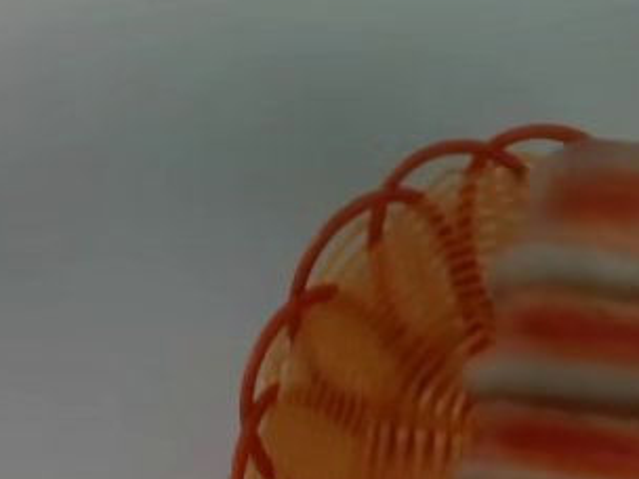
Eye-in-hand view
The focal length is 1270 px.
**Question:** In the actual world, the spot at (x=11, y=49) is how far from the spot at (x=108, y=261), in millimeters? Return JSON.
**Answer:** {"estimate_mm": 65}

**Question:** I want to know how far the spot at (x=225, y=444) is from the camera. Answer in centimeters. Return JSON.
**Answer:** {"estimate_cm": 29.6}

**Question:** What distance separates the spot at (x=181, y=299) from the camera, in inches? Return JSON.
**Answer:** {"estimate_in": 12.1}

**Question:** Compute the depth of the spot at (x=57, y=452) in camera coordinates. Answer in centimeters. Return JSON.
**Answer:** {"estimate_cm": 29.2}

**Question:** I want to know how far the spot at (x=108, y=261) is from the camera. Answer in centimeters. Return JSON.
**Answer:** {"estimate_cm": 31.1}

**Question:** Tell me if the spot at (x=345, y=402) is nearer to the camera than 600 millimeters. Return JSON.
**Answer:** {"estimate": true}

